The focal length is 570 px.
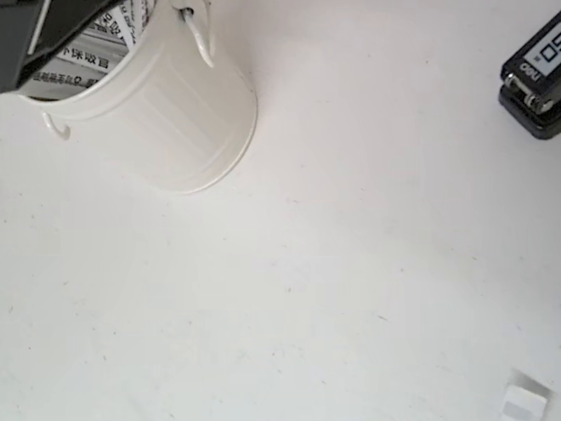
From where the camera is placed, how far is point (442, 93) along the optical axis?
313mm

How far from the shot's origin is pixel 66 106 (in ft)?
0.807

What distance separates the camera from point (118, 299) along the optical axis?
0.343 m

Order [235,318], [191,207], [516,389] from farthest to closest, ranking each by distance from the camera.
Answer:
[191,207] > [235,318] > [516,389]

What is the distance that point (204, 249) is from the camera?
33.3cm

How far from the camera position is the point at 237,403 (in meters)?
0.300

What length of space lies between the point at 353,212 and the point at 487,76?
3.73 inches

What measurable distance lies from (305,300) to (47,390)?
0.167 metres

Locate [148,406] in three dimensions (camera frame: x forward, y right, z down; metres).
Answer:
(0.316, -0.073, 0.097)

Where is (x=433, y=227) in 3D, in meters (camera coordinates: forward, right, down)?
(0.294, 0.072, 0.006)

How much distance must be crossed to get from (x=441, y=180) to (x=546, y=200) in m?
0.046

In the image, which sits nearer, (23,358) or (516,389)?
(516,389)

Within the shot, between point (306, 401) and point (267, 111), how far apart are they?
0.153 meters

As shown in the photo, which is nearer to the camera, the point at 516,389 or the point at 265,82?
the point at 516,389

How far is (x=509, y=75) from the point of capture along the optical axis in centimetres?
27.4

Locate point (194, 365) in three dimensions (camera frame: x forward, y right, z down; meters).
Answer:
(0.314, -0.048, 0.075)

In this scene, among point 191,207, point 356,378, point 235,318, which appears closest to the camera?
point 356,378

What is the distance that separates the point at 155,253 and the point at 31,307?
9.7cm

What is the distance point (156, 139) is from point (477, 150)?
15.9 cm

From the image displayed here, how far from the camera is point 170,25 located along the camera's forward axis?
9.76 inches

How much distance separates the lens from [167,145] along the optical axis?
0.937 ft

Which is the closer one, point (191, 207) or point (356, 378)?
point (356, 378)

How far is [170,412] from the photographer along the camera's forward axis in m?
0.311
